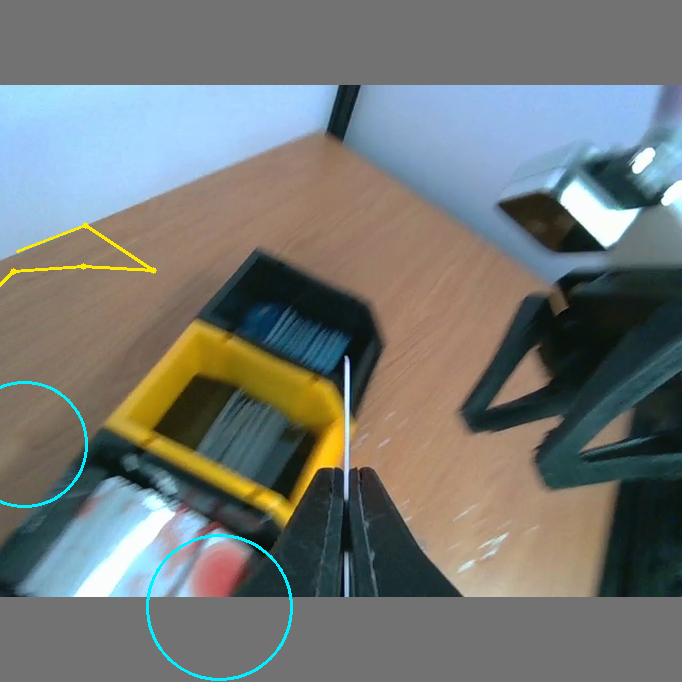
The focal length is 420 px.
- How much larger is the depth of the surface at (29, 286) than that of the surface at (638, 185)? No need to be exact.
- 11 inches
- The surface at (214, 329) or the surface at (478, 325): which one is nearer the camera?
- the surface at (214, 329)
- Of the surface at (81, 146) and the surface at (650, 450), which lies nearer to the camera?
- the surface at (650, 450)
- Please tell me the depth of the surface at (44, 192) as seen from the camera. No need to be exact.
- 18 inches
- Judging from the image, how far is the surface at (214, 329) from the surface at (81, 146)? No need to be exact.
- 11 inches
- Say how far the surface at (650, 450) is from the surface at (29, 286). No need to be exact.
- 21 inches
